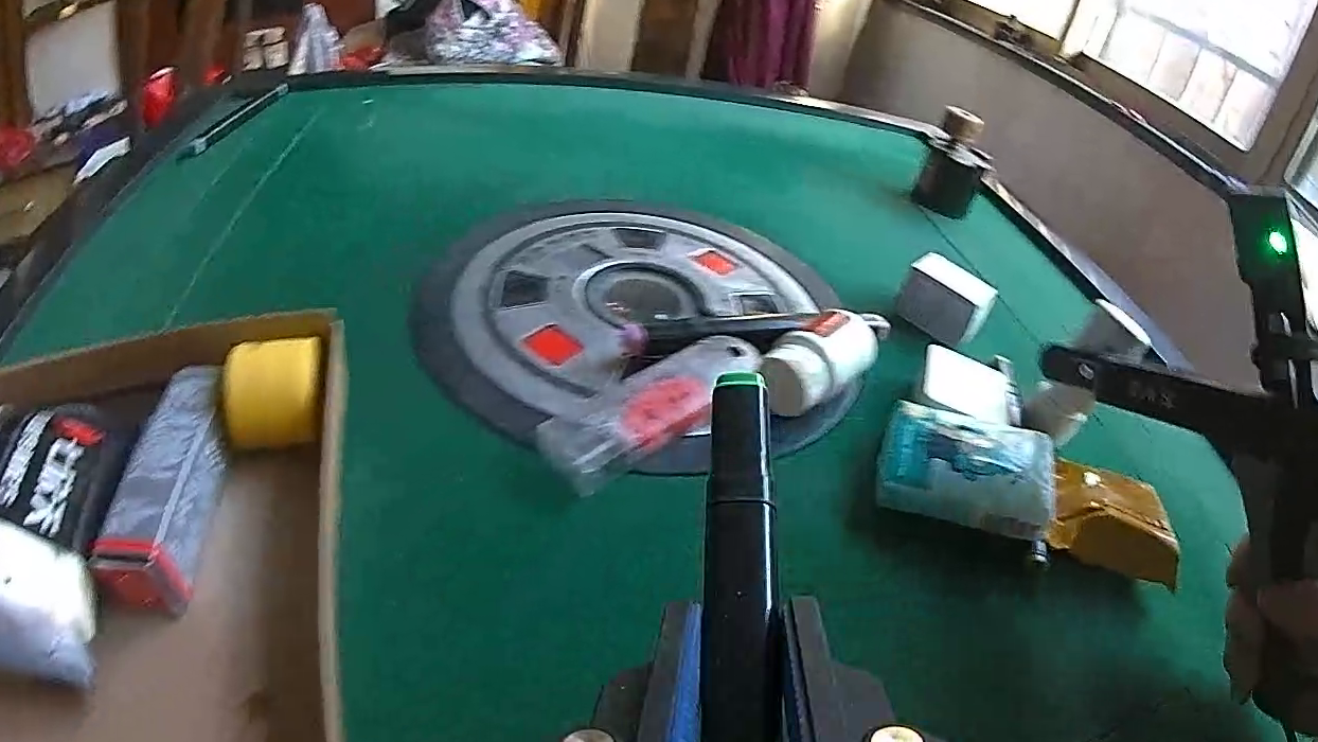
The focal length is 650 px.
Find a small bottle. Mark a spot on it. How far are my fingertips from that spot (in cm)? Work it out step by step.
Where the fingertips would meet: pixel (741, 618), depth ≈ 13.1 cm
Small bottle: pixel (811, 364), depth ≈ 27.1 cm
Forward = object depth − fingertip depth = 27.1 − 13.1 = 14.0 cm
Right of the fingertips ≈ 2.9 cm
Down from the fingertips ≈ -7.0 cm
Distance = √(forward² + right² + down²) = √(14.0² + 2.9² + (-7.0)²) = 15.9 cm
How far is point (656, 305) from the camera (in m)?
0.326
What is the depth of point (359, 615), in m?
0.177
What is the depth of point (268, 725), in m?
0.139
